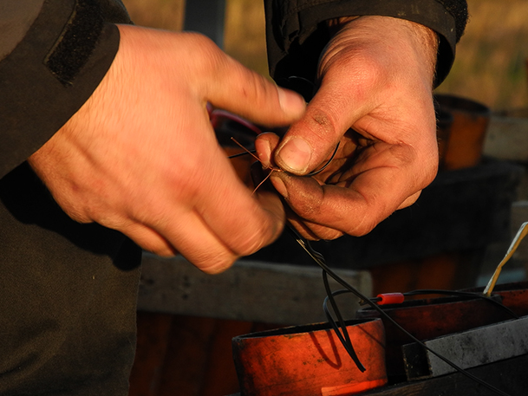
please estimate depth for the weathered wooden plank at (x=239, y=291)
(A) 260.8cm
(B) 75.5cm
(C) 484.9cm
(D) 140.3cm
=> (D)
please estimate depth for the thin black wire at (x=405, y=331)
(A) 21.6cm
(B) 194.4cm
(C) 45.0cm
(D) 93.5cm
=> (D)
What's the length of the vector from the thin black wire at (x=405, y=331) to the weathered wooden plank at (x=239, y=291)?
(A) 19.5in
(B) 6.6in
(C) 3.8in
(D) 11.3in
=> (A)
